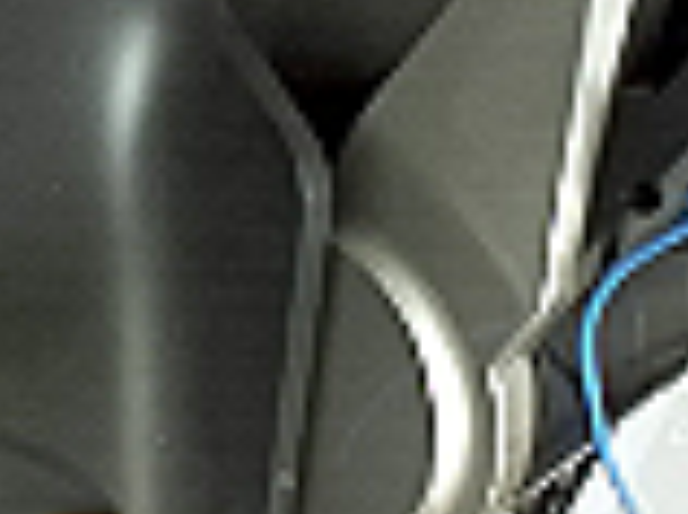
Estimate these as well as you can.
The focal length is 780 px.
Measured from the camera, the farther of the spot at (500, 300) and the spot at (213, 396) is the spot at (213, 396).
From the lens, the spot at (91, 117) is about 20.6 centimeters away.
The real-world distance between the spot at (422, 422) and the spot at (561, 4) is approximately 11.3 centimeters.
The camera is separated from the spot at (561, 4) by 19.0 centimeters.
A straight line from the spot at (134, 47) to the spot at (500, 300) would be 11.8 centimeters long.
